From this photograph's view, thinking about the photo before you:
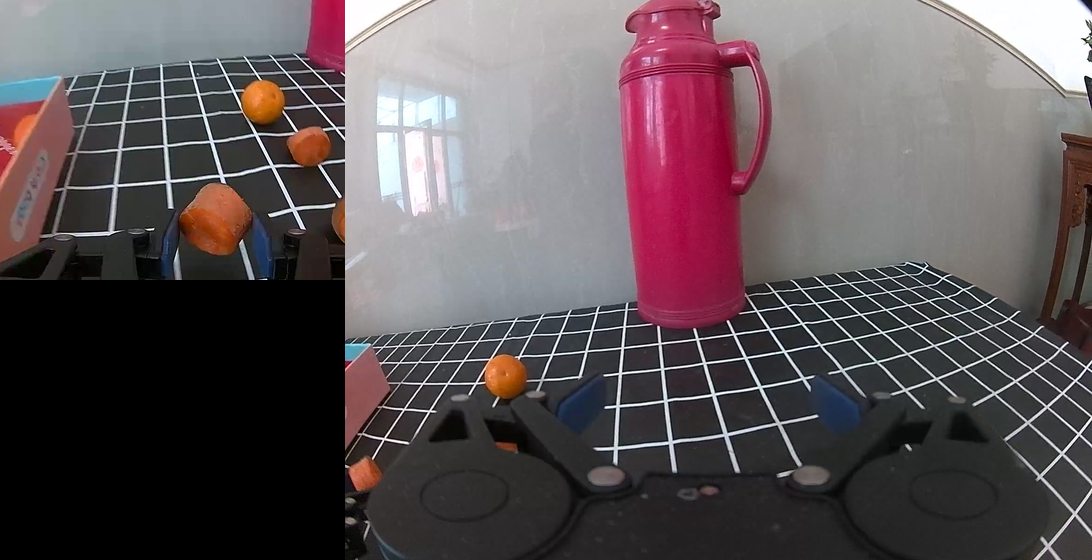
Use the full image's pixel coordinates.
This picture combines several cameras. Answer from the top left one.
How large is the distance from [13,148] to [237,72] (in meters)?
0.273

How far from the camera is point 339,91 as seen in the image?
33.9 cm

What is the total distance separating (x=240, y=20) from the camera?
44.7 centimetres

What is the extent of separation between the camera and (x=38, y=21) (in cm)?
42.7

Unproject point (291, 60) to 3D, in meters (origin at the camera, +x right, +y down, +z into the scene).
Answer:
(0.161, -0.110, 0.427)

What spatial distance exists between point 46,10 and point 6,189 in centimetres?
34.7

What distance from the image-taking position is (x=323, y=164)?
0.235m

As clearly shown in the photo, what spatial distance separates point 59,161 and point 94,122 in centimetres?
7.9

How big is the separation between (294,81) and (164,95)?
6.00 inches

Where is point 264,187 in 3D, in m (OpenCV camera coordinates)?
(0.063, 0.033, 0.220)

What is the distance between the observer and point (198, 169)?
246mm

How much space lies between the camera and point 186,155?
26.2 centimetres

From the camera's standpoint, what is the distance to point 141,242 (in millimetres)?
102

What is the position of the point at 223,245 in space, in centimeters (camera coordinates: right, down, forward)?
(2.0, 4.3, 13.1)

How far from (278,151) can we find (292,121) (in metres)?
0.055

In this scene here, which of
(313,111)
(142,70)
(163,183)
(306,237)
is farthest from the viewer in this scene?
(142,70)

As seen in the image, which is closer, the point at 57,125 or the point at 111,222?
the point at 111,222

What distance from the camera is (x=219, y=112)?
0.318m

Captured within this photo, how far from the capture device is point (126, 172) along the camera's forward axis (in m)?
0.249

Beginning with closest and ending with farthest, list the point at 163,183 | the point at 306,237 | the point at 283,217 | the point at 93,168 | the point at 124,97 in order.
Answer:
the point at 306,237
the point at 283,217
the point at 163,183
the point at 93,168
the point at 124,97

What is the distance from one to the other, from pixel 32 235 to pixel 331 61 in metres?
0.395

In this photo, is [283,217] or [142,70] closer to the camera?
[283,217]

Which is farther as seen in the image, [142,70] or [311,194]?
[142,70]
